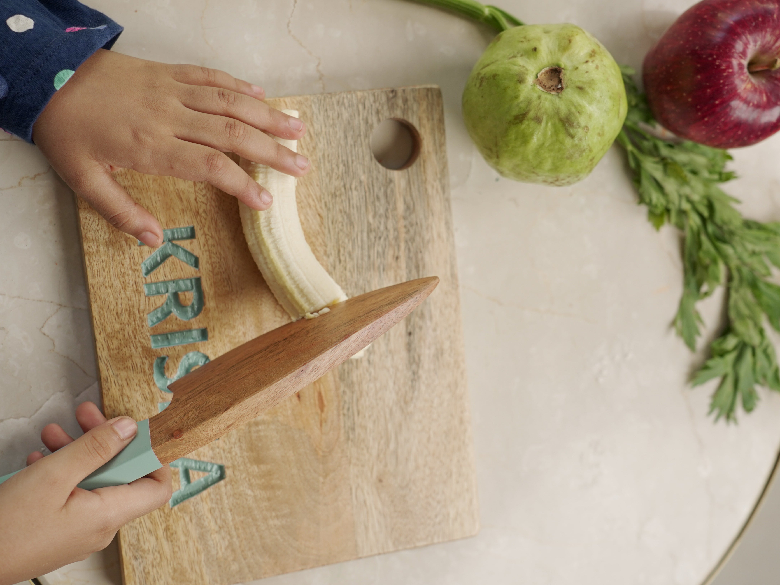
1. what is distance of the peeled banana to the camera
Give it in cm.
42 centimetres
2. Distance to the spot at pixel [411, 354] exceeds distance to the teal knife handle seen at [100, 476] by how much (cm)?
8 centimetres
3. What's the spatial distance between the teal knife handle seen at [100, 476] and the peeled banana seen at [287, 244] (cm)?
16 centimetres
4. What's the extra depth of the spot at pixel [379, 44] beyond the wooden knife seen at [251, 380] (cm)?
10 centimetres
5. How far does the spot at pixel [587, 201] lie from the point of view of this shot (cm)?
50 centimetres
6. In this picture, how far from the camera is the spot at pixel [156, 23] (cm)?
44 centimetres
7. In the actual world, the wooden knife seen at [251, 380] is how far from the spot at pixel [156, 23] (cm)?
22 centimetres
